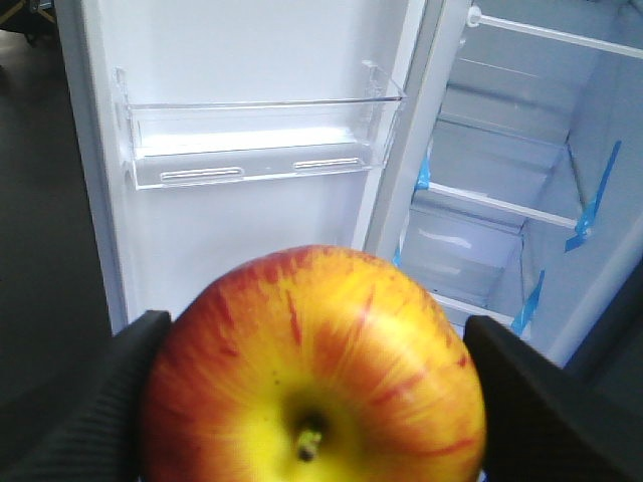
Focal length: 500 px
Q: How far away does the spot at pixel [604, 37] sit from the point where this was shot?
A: 99.0 cm.
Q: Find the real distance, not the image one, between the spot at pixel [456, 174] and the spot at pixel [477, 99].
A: 18.7 cm.
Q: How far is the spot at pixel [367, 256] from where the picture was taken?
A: 10.5 cm.
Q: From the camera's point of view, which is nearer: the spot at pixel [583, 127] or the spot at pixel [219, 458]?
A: The spot at pixel [219, 458].
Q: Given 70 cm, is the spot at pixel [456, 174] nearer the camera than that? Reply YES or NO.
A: NO.
